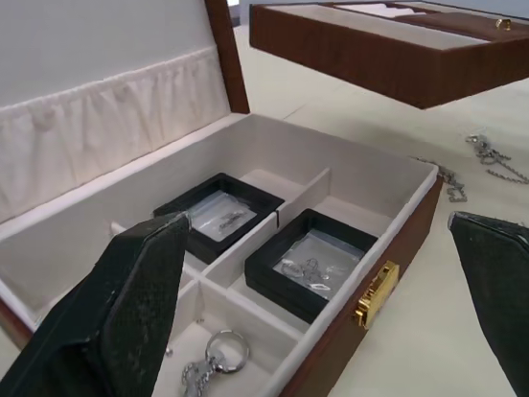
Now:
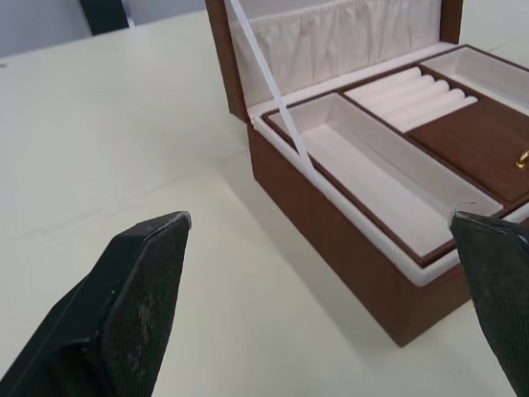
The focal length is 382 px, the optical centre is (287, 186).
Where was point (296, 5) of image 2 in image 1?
[22, 96]
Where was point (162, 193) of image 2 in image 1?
out of view
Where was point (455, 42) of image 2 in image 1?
[247, 112]
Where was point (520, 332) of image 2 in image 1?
on the gripper
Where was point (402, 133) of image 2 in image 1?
hidden
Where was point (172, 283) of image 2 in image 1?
on the gripper
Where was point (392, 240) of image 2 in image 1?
out of view
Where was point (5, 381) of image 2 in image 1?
on the gripper
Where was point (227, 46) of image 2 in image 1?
out of view
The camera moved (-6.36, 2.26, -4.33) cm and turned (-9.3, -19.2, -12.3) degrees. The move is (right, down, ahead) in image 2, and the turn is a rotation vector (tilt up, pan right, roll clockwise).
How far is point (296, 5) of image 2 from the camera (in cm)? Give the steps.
In image 1: (22, 96)
Lens distortion: small
Corrected for the turn = (22, 96) rotated by (9.3, 19.2, 12.3) degrees = (198, 8)
Parallax in x = 198 - 296 = -98 px
Pixels from centre = 198 - 287 = -89 px
Depth = (focal length · move right - pixels from centre · move ahead) / parallax = (382 · (-6.36) - (-89) · (-4.33)) / (-98) = (-2429.52 - 385.37) / (-98) = -2814.89 / (-98) = 28.7 cm
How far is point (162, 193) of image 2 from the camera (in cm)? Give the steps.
In image 1: out of view, so can't triangulate
Depth ≈ 30.1 cm
